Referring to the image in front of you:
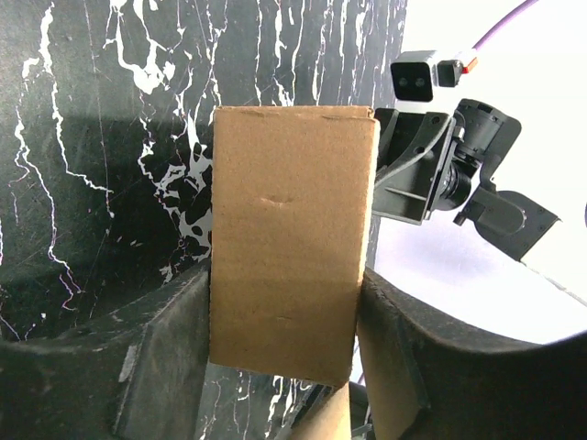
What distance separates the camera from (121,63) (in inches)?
5.49

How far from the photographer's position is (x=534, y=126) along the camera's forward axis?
0.568m

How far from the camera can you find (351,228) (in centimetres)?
11.0

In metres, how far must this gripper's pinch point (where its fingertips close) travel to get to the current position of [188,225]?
0.067

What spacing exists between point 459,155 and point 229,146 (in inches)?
13.56

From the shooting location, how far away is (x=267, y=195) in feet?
0.364

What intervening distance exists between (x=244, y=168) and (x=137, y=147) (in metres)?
0.069

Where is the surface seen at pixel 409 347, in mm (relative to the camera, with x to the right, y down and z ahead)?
(26, 26, 75)

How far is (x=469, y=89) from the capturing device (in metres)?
0.595

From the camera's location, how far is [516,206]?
13.76 inches

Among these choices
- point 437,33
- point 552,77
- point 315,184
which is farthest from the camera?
point 437,33

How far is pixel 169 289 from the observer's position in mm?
106

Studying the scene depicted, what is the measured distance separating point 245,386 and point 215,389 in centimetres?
4.5

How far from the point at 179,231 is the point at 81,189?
0.058 m

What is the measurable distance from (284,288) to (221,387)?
16.8 cm

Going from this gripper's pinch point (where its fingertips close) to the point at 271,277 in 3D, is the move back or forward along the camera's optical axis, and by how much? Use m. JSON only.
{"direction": "back", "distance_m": 0.034}

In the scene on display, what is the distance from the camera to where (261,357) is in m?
0.121

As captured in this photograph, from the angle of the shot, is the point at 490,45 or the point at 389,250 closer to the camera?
the point at 490,45

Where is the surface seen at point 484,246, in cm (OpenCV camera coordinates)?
(34.9, 4.2, 62.9)

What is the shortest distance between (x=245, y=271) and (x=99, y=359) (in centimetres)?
6.3

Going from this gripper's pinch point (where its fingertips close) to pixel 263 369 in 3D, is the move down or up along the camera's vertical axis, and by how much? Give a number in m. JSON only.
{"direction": "down", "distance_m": 0.031}

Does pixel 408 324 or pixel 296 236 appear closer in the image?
pixel 408 324

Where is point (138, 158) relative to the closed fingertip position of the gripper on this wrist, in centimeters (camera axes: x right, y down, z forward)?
(-6.2, -4.7, 0.5)

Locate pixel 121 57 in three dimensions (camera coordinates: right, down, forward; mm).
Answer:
(-65, -65, 139)

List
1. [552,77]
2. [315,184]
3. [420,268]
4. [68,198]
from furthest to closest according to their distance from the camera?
[420,268] → [552,77] → [68,198] → [315,184]

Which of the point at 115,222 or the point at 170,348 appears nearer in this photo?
the point at 170,348

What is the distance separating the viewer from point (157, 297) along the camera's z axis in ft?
0.322
